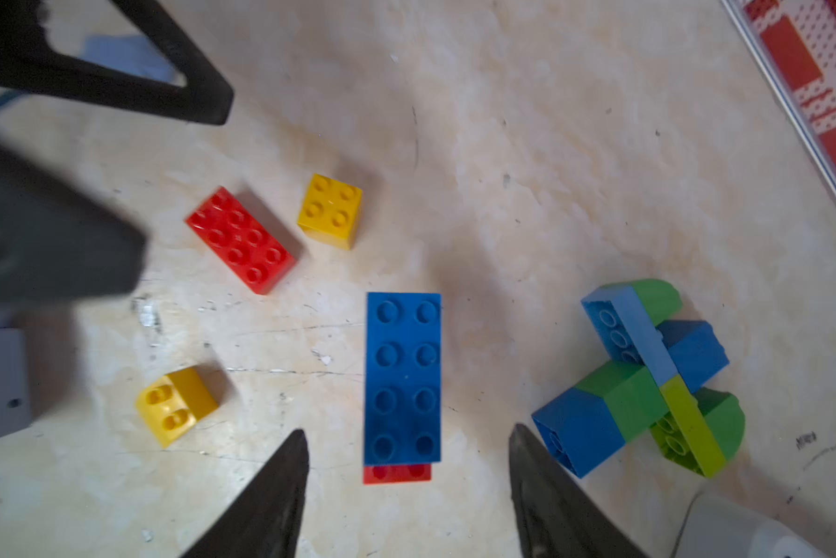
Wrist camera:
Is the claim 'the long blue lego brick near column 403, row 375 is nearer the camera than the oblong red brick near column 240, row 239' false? no
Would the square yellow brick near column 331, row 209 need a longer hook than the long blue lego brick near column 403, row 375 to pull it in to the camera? yes
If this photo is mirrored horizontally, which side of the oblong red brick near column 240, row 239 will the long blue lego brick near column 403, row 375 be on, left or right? left
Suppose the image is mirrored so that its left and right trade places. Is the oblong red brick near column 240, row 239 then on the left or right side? right
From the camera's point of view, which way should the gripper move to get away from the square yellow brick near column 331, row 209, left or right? right
